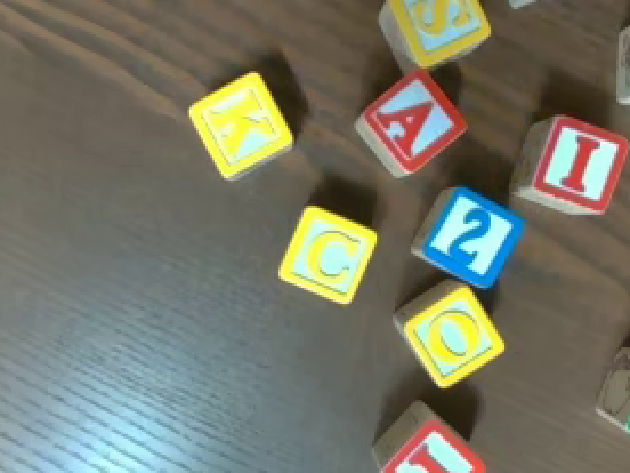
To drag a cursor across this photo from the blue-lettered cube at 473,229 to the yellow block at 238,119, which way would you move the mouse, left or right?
left

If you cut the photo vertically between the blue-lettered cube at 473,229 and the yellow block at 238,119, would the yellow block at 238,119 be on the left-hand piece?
yes

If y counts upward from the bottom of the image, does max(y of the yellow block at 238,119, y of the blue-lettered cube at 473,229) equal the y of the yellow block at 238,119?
yes

